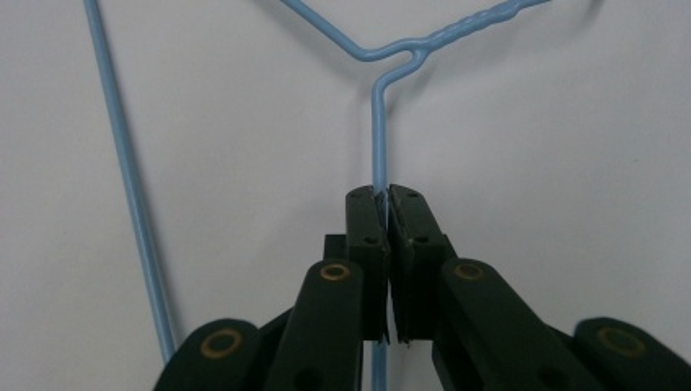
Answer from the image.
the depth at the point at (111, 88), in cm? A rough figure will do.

around 14cm

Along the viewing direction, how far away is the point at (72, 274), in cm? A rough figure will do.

around 13cm

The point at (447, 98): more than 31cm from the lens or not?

no

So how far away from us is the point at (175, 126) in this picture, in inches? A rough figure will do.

around 5in

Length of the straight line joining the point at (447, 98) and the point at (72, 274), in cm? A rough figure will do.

around 15cm

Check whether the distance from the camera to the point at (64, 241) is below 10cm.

no

